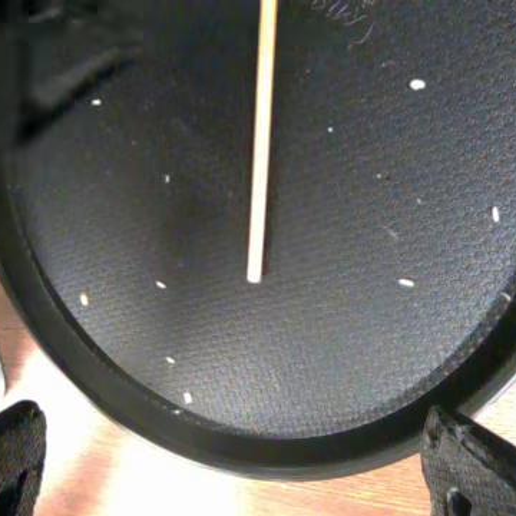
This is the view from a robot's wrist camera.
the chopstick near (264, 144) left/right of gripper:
right
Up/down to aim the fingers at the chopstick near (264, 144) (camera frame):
up
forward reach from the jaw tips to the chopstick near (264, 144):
17.7 cm
